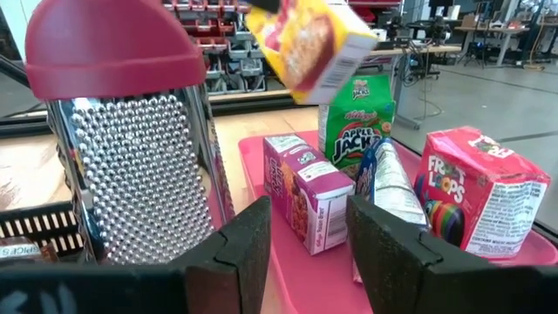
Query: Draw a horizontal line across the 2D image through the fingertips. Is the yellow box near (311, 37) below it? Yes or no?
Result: No.
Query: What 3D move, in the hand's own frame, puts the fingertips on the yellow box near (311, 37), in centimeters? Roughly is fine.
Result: You'd move 1 cm to the right, 7 cm up and 15 cm forward.
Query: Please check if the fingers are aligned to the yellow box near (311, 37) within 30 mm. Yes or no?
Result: No.
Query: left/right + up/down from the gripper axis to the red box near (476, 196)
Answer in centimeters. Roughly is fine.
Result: The in-plane displacement from the gripper axis to the red box near (476, 196) amounts to 11 cm to the right and 3 cm down.
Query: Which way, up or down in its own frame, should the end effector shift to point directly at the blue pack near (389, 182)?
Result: In the end effector's frame, pointing straight at the blue pack near (389, 182) requires the gripper to move down.
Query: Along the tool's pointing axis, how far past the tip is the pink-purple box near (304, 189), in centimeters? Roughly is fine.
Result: Around 12 cm forward.
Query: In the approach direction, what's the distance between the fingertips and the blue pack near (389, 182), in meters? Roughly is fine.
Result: The blue pack near (389, 182) is 0.11 m ahead.
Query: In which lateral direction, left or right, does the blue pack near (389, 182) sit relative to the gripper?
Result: From what I can see, right.
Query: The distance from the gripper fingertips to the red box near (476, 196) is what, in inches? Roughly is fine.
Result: Estimated at 5 in.
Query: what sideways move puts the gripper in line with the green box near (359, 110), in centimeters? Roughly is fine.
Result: I'd say 7 cm to the right.
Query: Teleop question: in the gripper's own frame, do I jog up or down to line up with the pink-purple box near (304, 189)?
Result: The gripper should go down.
